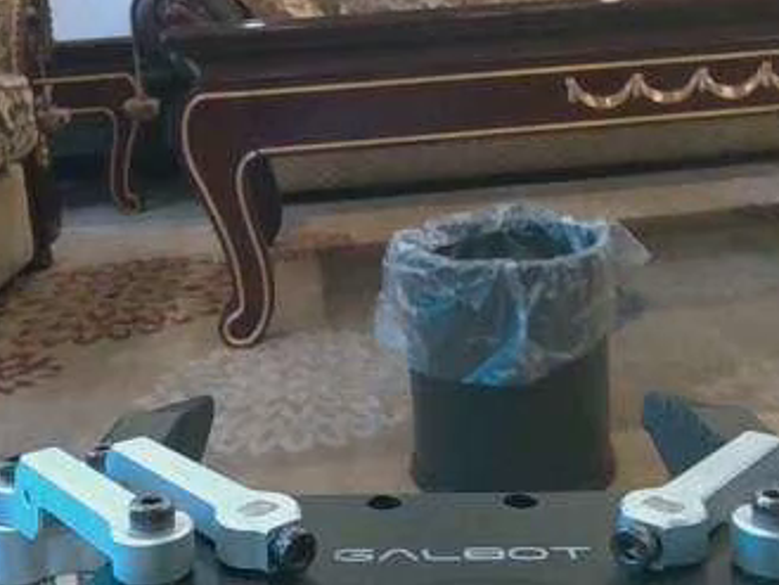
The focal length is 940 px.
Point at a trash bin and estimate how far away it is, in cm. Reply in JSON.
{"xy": [503, 304], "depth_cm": 86.2}
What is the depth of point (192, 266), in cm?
206.2
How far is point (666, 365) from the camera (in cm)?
129.7
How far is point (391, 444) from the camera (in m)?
1.124
